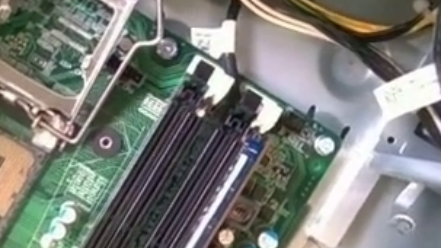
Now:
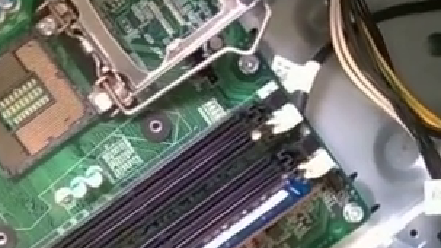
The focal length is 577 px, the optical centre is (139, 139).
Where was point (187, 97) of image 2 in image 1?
[122, 103]
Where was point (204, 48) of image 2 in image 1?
[117, 53]
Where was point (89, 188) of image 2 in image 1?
[67, 226]
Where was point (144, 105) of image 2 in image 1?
[86, 127]
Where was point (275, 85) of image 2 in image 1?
[200, 57]
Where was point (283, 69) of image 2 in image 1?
[204, 38]
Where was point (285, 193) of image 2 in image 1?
[245, 156]
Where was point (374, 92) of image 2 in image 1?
[297, 24]
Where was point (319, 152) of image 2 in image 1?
[264, 103]
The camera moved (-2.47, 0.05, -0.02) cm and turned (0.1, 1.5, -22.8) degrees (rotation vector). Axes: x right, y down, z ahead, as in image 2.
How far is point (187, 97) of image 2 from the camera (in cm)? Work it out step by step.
Match in image 1: (122, 103)
Lens distortion: small
Corrected for the turn = (122, 103) rotated by (-0.1, -1.5, 22.8) degrees = (122, 97)
Shift in x = 122 − 187 = -65 px
Pixels from centre = 122 − 139 = -17 px
Depth = (focal length × move right − pixels from centre × move ahead) / shift = (577 × (-2.47) − (-17) × (-0.02)) / (-65) = (-1425.19 − 0.34) / (-65) = -1425.53 / (-65) = 21.9 cm
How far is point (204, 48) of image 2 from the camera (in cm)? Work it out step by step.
Match in image 1: (117, 53)
Lens distortion: small
Corrected for the turn = (117, 53) rotated by (-0.1, -1.5, 22.8) degrees = (137, 49)
Shift in x = 137 − 204 = -67 px
Pixels from centre = 137 − 139 = -2 px
Depth = (focal length × move right − pixels from centre × move ahead) / shift = (577 × (-2.47) − (-2) × (-0.02)) / (-67) = (-1425.19 − 0.04) / (-67) = -1425.23 / (-67) = 21.3 cm
